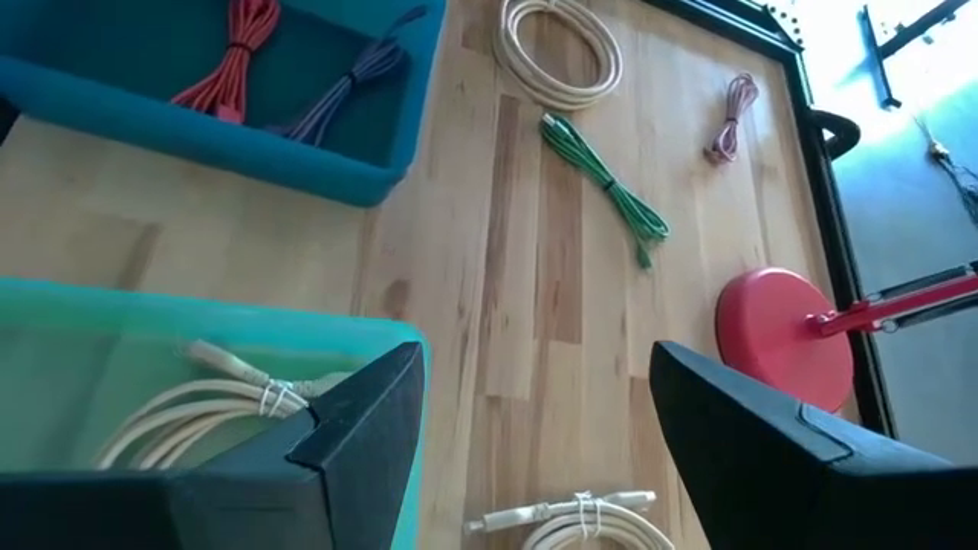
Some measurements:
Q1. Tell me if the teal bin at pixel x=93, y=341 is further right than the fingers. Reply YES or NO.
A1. NO.

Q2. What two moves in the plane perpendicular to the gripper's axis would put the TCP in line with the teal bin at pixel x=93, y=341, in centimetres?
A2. 24.3 left and 7.7 down

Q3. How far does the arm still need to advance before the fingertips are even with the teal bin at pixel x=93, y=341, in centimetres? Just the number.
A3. 15.3

